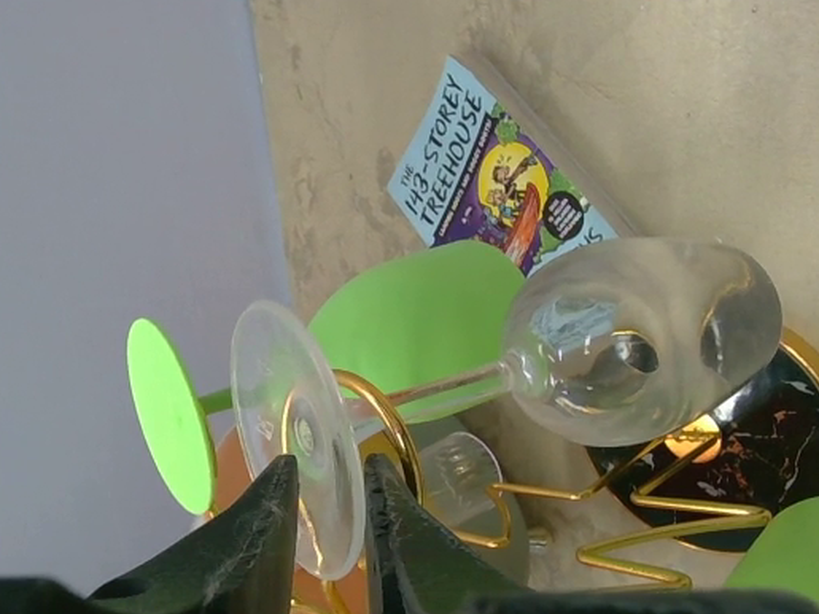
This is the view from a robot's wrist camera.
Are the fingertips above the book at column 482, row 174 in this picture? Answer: No.
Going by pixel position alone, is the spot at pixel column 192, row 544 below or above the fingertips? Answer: In the image, the spot at pixel column 192, row 544 is below the fingertips.
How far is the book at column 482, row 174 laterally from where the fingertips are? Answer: Best guess: 9.4 cm right.
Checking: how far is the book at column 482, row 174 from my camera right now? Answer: Approximately 44.1 cm.
